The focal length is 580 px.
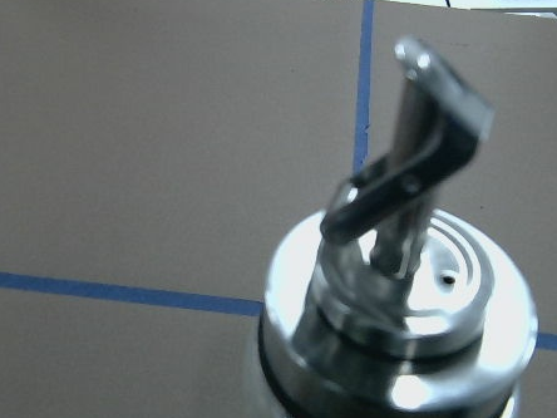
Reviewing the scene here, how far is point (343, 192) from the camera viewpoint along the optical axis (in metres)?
0.10

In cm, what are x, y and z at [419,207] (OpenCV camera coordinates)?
(2.3, 0.0, 9.2)

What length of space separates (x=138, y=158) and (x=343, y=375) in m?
0.32

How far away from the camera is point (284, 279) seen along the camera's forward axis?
11.0cm

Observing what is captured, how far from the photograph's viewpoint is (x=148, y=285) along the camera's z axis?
1.034 ft

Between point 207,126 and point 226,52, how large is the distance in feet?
0.35

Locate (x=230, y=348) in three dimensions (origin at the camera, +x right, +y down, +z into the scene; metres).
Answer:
(-0.024, 0.070, 0.289)

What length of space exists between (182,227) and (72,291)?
0.07 metres

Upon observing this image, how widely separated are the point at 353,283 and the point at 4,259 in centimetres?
27.7

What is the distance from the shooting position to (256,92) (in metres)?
0.46

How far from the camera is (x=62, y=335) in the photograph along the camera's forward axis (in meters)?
0.29

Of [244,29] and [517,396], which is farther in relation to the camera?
[244,29]

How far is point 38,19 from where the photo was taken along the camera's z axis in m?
0.53

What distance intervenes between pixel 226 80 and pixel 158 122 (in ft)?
0.25

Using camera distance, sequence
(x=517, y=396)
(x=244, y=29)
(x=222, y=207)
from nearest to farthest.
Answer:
(x=517, y=396)
(x=222, y=207)
(x=244, y=29)

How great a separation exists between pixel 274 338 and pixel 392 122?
35.4 centimetres

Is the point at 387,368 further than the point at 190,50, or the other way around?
the point at 190,50

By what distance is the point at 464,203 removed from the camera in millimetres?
375

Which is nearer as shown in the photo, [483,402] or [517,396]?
[483,402]

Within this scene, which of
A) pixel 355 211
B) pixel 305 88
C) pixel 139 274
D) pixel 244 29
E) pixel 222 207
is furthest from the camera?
pixel 244 29

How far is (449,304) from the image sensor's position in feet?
0.32

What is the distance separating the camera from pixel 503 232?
0.36 meters

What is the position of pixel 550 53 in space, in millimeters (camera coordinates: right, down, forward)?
(250, -143, 529)
